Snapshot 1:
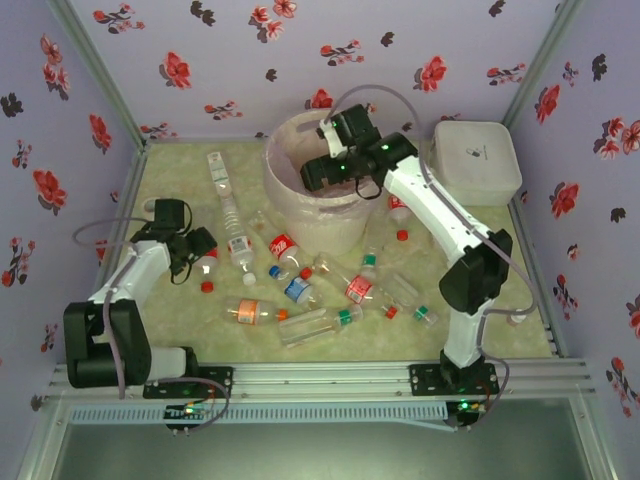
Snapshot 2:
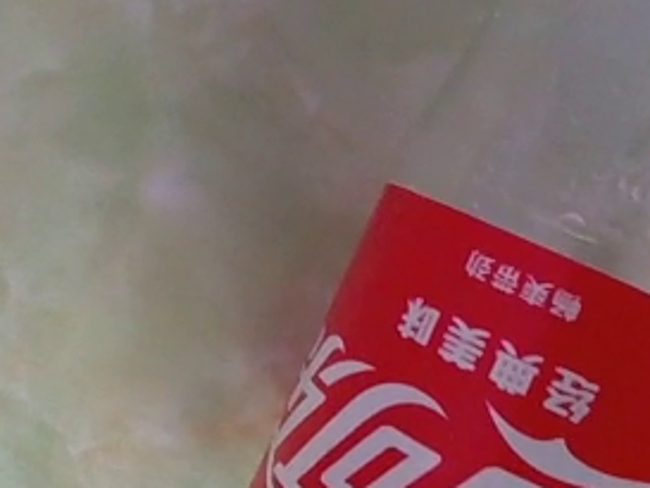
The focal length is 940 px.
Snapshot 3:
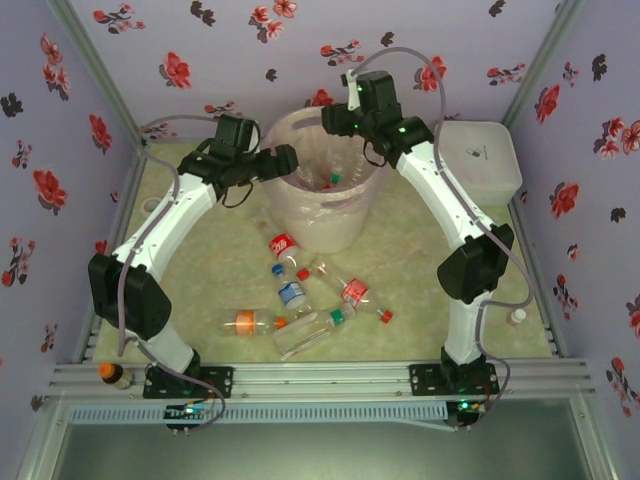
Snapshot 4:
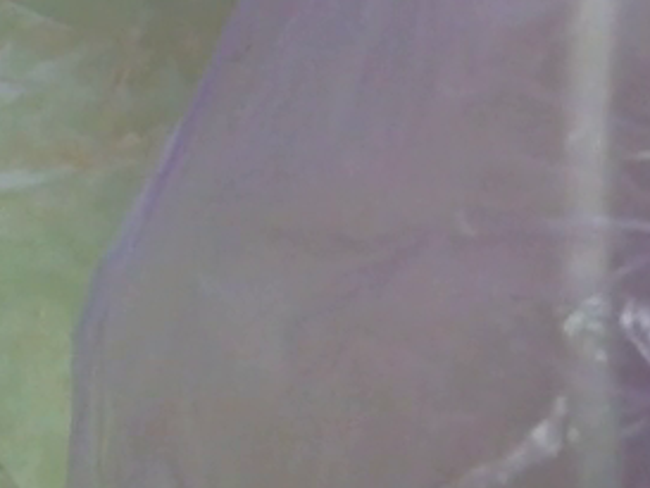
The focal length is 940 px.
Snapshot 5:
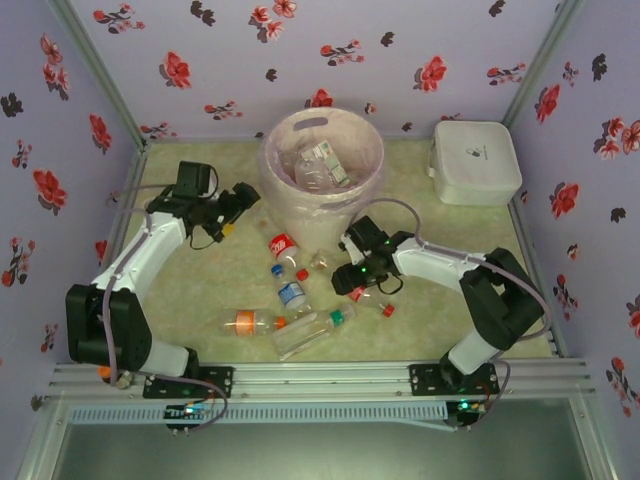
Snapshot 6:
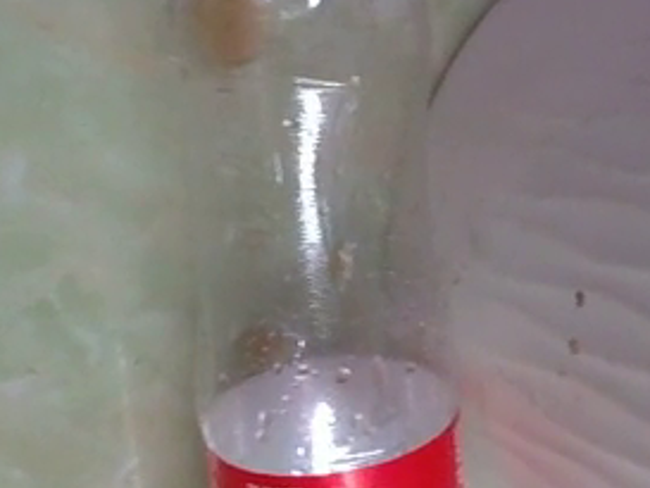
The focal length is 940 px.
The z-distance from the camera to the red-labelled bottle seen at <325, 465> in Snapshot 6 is 20.6 centimetres.
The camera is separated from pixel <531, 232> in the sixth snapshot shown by 21.4 centimetres.
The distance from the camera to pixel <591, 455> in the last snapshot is 19.5 centimetres.
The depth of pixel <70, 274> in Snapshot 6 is 22.7 centimetres.
